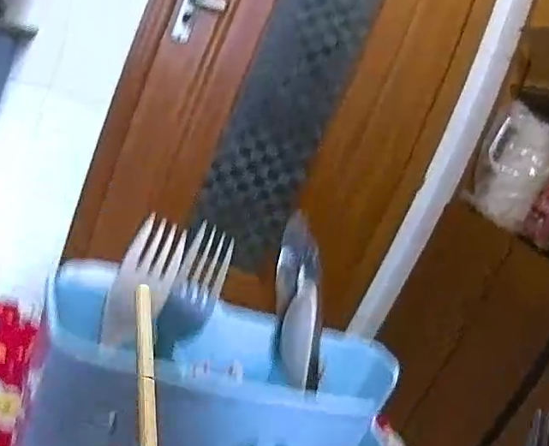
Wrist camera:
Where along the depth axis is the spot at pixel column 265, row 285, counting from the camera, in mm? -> roughly 1544 mm
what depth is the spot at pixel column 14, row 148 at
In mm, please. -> roughly 1314 mm
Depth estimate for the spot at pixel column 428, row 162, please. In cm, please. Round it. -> roughly 150 cm
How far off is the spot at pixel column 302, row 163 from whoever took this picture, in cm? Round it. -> roughly 147 cm
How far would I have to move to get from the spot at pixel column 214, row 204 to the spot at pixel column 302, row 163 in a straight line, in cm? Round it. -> roughly 27 cm
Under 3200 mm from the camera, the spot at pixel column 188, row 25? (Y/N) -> Y
